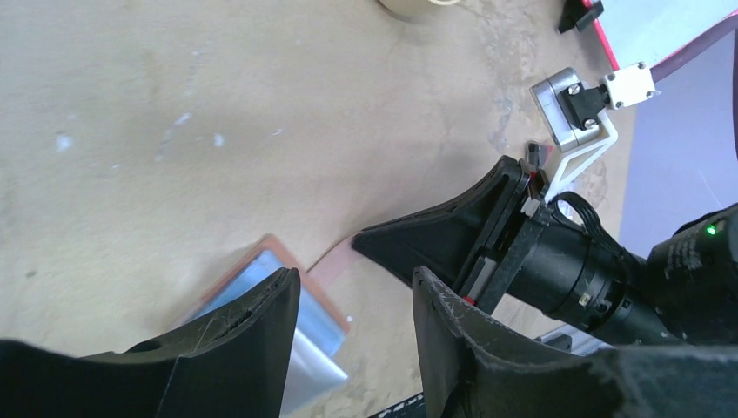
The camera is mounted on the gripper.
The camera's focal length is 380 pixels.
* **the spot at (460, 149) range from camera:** 34.4 cm
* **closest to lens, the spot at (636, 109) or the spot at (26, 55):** the spot at (26, 55)
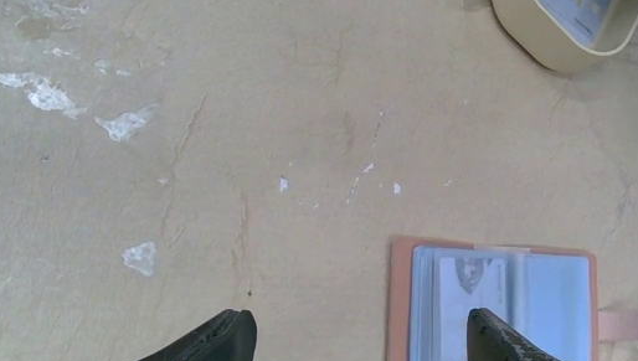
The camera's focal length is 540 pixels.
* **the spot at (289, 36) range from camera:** 33.0 cm
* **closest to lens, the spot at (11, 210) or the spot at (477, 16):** the spot at (11, 210)
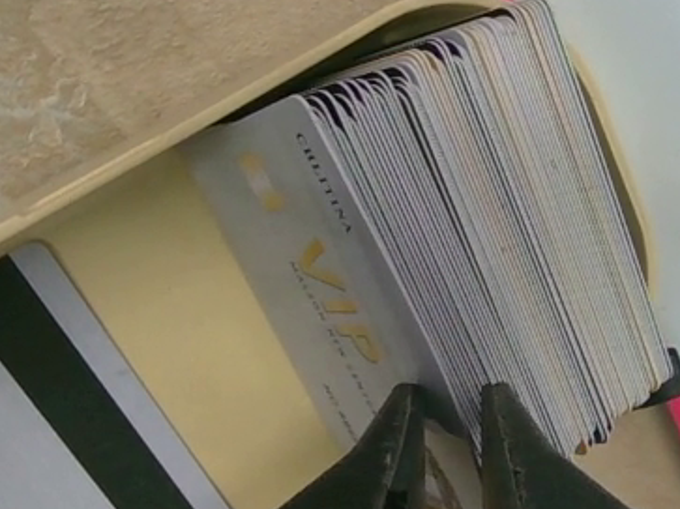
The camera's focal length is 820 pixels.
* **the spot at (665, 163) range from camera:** 18.7 cm
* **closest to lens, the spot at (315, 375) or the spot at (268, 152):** the spot at (268, 152)
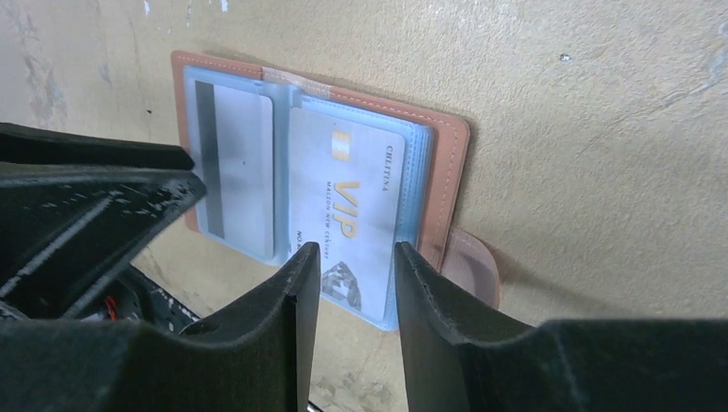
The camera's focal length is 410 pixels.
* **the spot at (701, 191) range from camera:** 10.5 cm
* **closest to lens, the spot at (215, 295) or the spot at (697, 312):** the spot at (697, 312)
